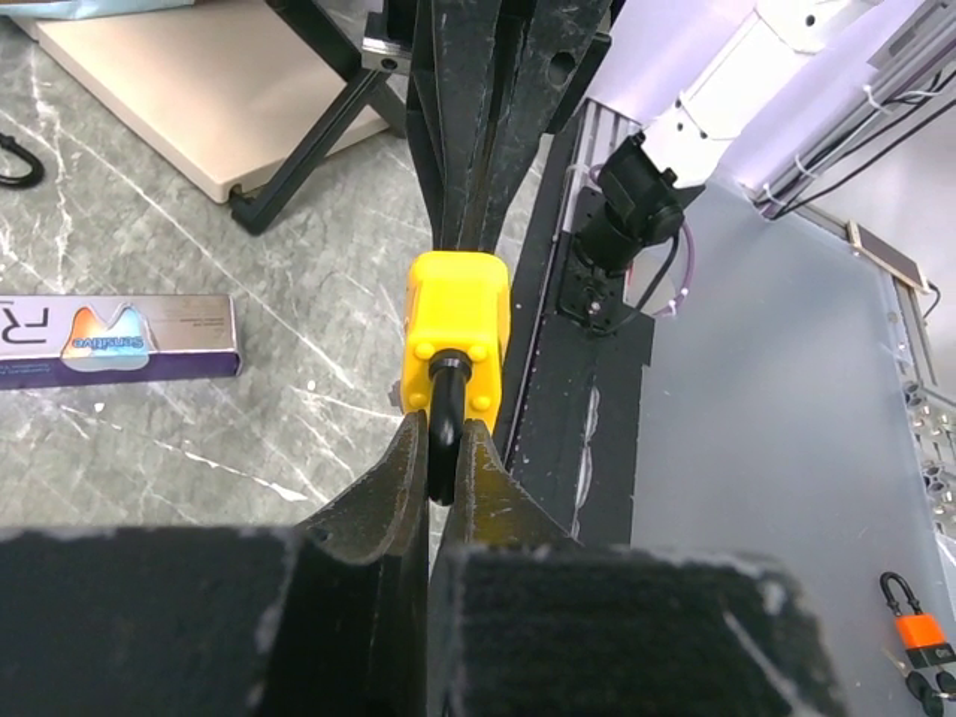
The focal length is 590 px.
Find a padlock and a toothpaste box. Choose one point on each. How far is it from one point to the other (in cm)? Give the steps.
Padlock: pixel (920, 634), depth ≈ 53.5 cm
Toothpaste box: pixel (57, 339), depth ≈ 36.7 cm
Difference in the image plane ≈ 72.7 cm
Depth difference = 53.5 − 36.7 = 16.8 cm
Straight-line distance = √(difference in the image plane² + depth difference²) = √(72.7² + 16.8²) = 74.6 cm
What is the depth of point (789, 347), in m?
0.70
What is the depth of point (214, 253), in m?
0.48
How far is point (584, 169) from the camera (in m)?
0.73
